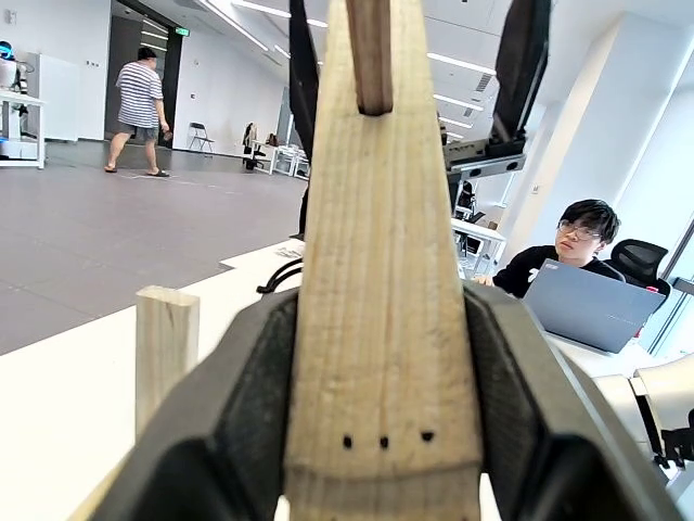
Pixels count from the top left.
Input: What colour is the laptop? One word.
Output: Grey
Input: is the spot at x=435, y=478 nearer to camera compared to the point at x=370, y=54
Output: yes
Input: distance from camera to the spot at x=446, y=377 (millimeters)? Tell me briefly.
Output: Estimated at 71 mm.
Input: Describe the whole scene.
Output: A dark gripper holds a pale wooden piece with three small dark holes close to the camera, above a white surface. Behind it is a bright, open office with a grey floor and white walls. A person with glasses sits at a laptop on the right, and another person in a striped shirt walks on the left.
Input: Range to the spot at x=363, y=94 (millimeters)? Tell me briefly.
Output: About 97 mm from the camera.
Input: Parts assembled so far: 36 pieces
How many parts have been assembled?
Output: 36 pieces
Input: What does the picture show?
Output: A gripper holding a light wooden piece in a bright office, with one person at a laptop and another walking in the background.
